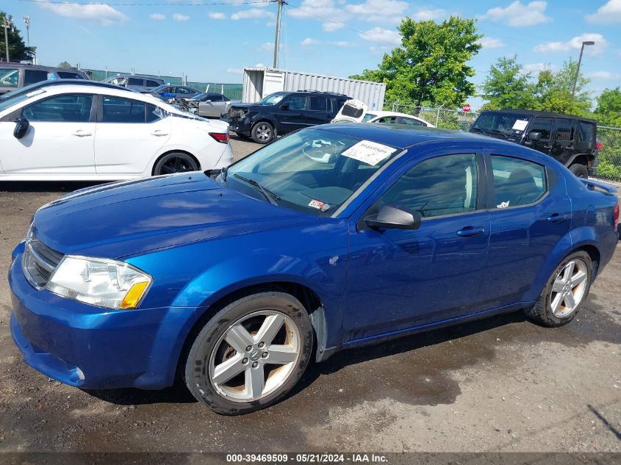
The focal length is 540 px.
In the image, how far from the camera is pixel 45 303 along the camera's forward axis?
8.88 feet

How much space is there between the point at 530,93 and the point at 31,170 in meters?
44.3

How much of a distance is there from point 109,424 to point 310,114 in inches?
609

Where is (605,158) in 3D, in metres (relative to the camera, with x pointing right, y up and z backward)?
(9.79, 2.46, -17.94)

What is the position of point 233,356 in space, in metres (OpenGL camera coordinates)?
(-0.43, -0.69, -3.00)

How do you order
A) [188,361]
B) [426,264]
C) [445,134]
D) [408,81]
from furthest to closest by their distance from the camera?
[408,81] > [445,134] > [426,264] > [188,361]

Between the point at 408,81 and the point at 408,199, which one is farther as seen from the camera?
the point at 408,81

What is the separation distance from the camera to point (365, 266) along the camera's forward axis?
3.26 meters

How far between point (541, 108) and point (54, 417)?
41.1m

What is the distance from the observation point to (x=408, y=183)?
11.7 feet

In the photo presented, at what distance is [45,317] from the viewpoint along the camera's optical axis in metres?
2.68

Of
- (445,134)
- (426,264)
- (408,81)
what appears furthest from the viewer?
(408,81)

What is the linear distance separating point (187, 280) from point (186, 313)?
17 cm

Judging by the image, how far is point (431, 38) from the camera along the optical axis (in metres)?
39.8

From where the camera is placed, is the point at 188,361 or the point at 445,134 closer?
the point at 188,361

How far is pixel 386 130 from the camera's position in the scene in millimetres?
4121

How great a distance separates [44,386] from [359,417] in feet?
6.13

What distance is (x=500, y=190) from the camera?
13.2 feet

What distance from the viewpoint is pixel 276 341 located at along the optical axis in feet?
10.5

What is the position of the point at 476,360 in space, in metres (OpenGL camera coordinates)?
(1.27, -0.97, -4.12)

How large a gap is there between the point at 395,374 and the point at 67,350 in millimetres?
2139

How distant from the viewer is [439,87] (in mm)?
41156

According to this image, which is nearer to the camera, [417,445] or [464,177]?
[417,445]
